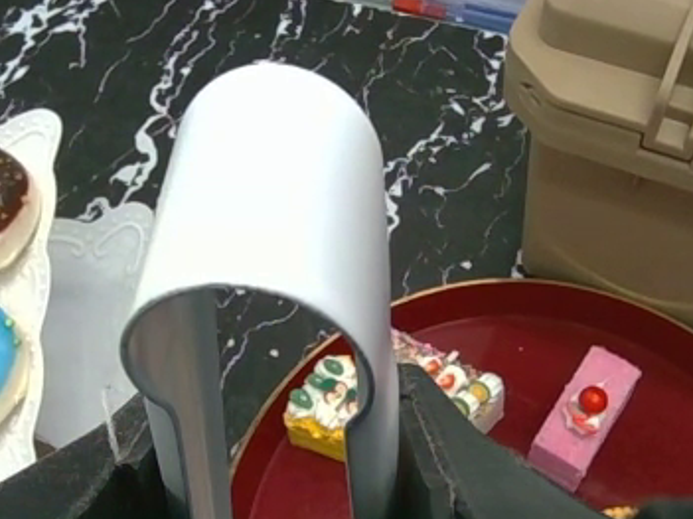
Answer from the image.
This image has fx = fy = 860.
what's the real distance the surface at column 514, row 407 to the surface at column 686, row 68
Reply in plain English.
~20.9 centimeters
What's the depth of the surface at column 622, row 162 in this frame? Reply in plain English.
34.8 centimeters from the camera.
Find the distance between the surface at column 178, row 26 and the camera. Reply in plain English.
Estimated at 64.9 centimeters.
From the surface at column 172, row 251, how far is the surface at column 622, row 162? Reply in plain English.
Roughly 31.0 centimeters in a straight line.
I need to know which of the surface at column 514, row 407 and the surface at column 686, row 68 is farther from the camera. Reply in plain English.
That's the surface at column 514, row 407.
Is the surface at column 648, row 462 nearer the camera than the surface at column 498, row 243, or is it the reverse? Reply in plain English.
That would be the surface at column 648, row 462.
